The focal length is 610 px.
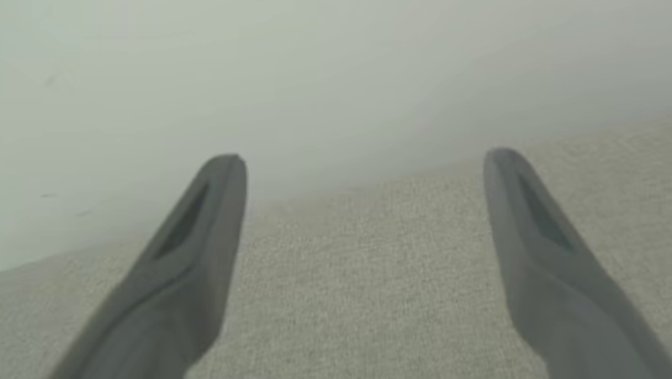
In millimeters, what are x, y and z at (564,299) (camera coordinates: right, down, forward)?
(28, 13, 74)

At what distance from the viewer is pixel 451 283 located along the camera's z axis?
0.268 metres

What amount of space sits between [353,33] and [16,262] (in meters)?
0.414

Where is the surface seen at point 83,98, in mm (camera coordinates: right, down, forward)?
(-215, -79, 527)

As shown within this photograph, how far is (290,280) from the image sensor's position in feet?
0.994

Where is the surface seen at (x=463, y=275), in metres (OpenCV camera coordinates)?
(0.056, 0.038, 0.270)

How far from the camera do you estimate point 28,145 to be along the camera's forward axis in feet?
1.823

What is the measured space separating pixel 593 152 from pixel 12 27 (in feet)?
1.463

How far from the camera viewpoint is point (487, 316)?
0.246 metres

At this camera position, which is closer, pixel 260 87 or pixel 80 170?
pixel 260 87

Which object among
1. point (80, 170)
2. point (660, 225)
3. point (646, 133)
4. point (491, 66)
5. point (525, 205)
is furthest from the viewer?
point (80, 170)

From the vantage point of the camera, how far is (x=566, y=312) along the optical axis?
0.073 m

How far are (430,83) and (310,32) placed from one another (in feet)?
0.366

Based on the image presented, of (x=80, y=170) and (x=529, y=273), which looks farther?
(x=80, y=170)

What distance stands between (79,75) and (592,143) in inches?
16.06

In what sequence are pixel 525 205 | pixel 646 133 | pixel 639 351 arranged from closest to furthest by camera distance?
pixel 639 351 → pixel 525 205 → pixel 646 133

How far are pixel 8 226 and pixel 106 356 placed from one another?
609 millimetres

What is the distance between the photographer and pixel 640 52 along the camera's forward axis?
1.609ft

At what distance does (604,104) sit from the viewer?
518mm

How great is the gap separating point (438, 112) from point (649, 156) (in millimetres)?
236

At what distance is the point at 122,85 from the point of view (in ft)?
1.704

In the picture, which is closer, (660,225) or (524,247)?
(524,247)

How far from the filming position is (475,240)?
0.290m
